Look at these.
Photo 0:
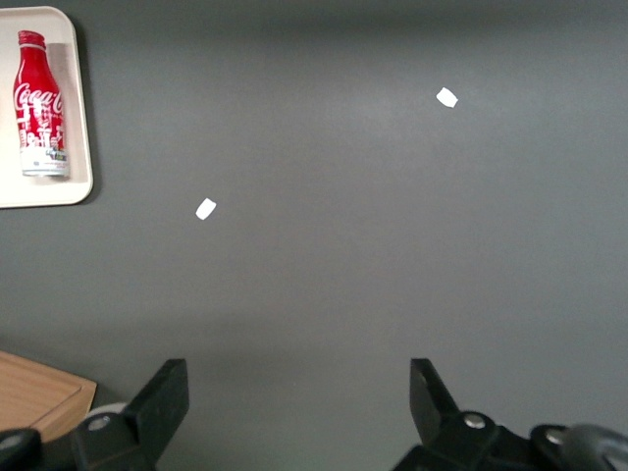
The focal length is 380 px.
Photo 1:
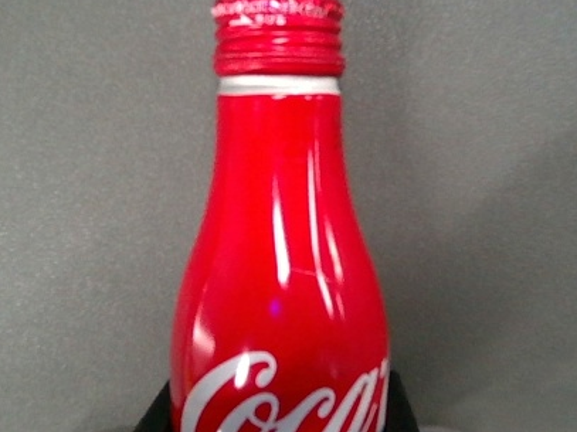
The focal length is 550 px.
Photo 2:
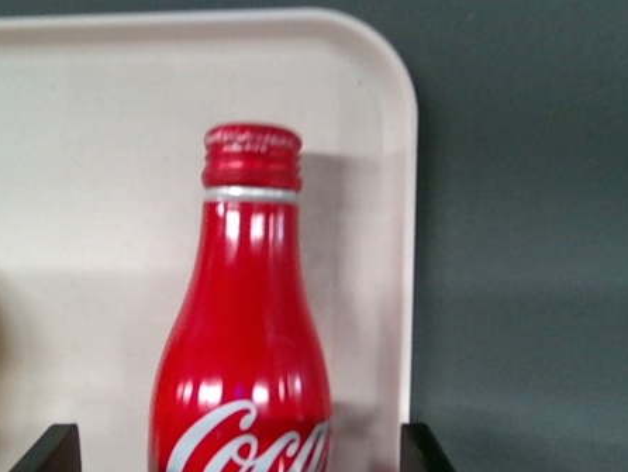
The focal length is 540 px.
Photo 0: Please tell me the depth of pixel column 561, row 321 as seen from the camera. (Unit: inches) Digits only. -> 22.3
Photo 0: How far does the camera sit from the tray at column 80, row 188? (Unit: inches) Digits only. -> 21.4
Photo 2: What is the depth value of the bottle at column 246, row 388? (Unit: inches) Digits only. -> 5.5
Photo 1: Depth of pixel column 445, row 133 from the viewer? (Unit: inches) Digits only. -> 5.6
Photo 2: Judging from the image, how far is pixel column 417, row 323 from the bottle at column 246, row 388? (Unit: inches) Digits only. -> 2.9
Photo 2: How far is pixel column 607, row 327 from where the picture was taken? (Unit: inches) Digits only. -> 7.4
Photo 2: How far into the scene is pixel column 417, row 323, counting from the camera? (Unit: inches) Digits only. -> 7.4
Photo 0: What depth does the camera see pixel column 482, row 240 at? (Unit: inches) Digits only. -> 21.9
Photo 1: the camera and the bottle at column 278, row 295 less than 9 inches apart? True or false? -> true
